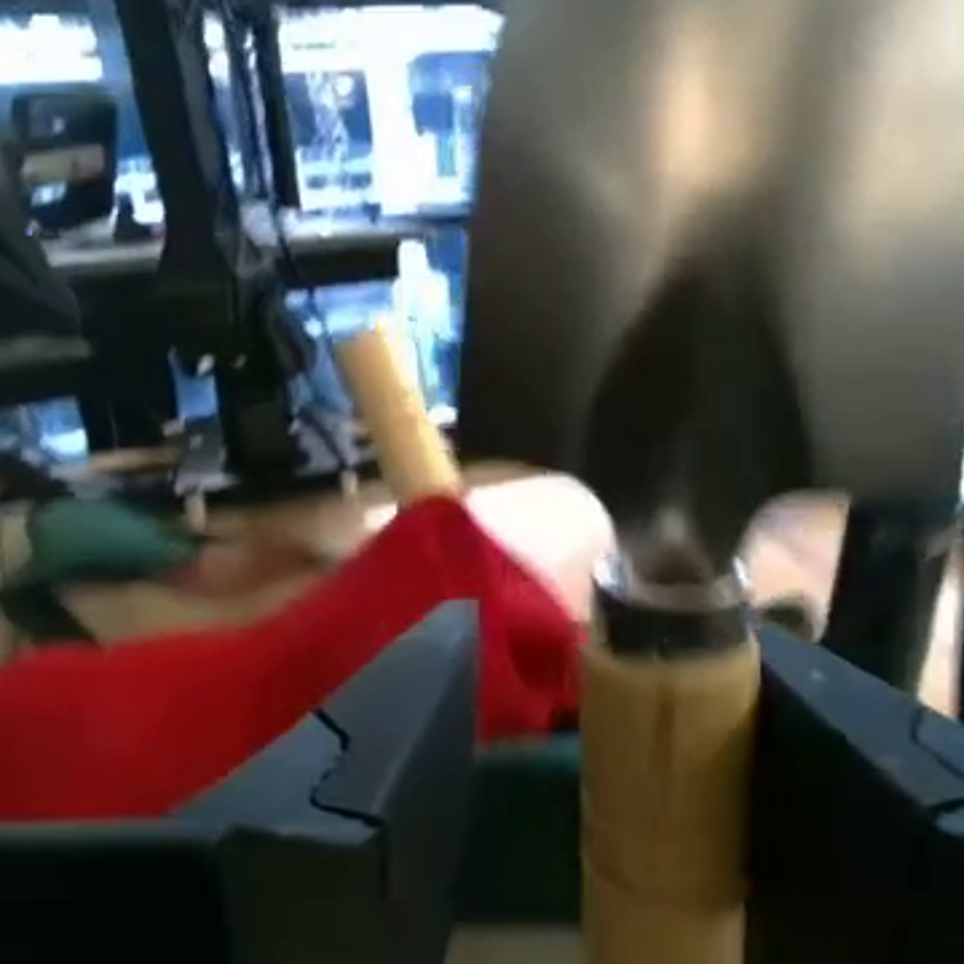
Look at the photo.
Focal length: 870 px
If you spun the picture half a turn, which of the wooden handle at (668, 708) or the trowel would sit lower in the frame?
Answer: The trowel
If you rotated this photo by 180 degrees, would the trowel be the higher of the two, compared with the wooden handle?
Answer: No
